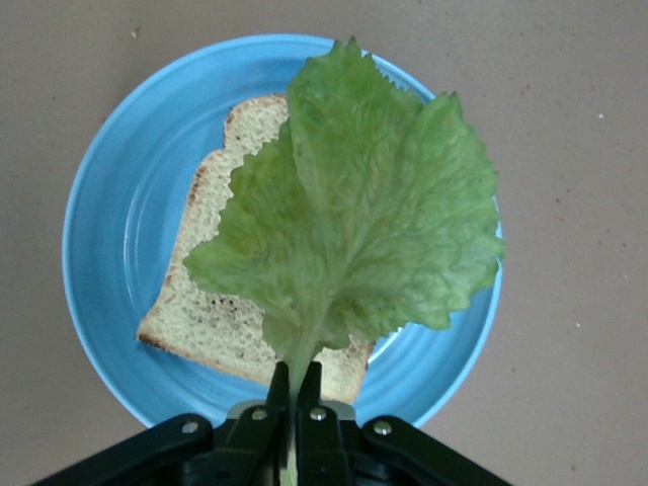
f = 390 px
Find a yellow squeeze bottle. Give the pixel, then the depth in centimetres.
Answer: This photo doesn't show any yellow squeeze bottle.
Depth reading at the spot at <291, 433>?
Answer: Its depth is about 12.7 centimeters.
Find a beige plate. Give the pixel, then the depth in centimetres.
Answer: This photo doesn't show any beige plate.
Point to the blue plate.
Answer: <111, 253>
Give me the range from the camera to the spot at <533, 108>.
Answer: I'd estimate 20.0 centimeters.
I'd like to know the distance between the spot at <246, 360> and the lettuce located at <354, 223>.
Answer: My estimate is 9.6 centimeters.
